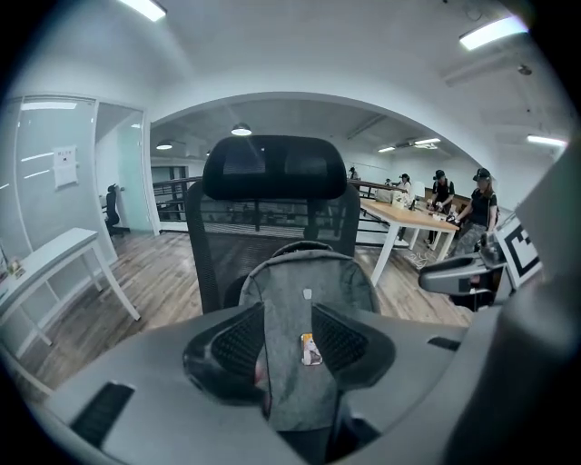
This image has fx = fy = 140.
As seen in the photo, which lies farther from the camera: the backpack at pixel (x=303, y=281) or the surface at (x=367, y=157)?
The surface at (x=367, y=157).
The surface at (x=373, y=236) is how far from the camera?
2.28m.
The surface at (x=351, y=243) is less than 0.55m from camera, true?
Yep.
